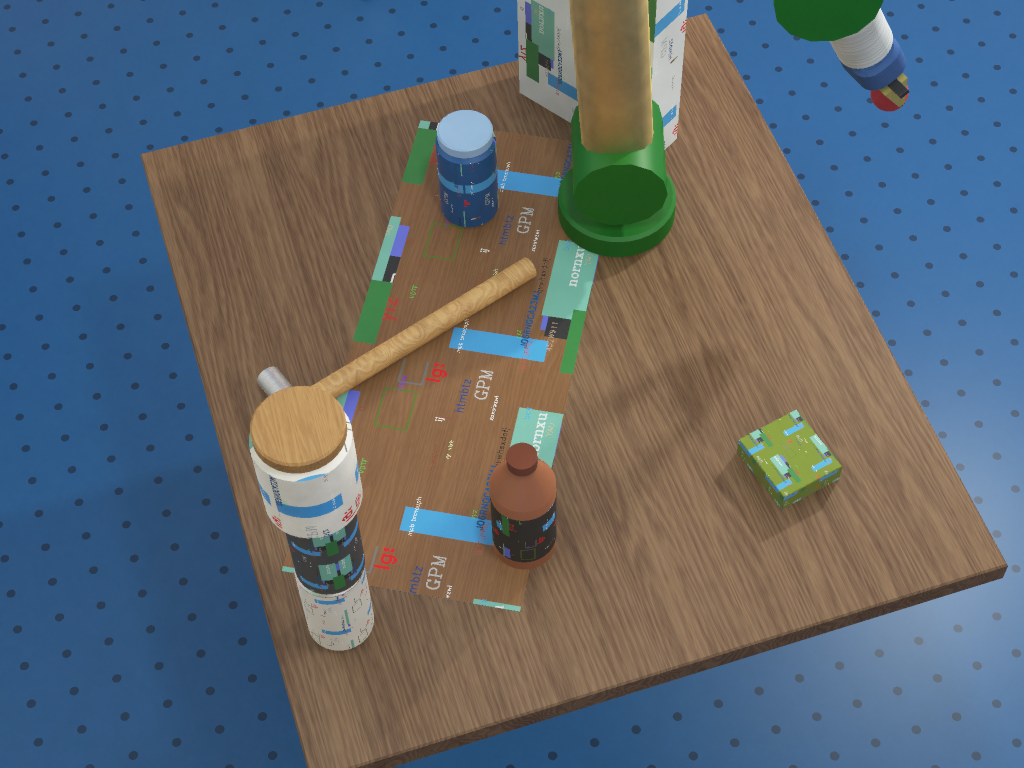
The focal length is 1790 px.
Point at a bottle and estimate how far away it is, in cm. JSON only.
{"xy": [523, 508], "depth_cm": 171.7}
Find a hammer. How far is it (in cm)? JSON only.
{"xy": [412, 334], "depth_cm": 195.1}
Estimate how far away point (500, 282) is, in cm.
199.0
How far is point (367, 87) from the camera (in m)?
3.065
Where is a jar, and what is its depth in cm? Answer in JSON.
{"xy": [467, 168], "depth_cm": 197.5}
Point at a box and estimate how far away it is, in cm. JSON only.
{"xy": [789, 459], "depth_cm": 185.0}
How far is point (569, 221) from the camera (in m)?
2.027
